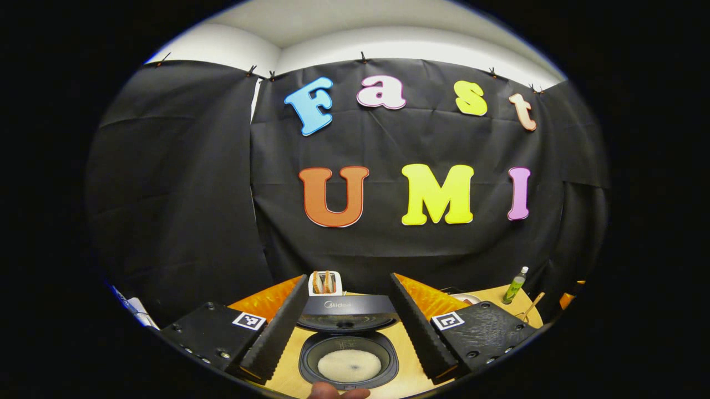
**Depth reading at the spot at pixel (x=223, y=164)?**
~628 millimeters

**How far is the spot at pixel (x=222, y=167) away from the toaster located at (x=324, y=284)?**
~702 millimeters

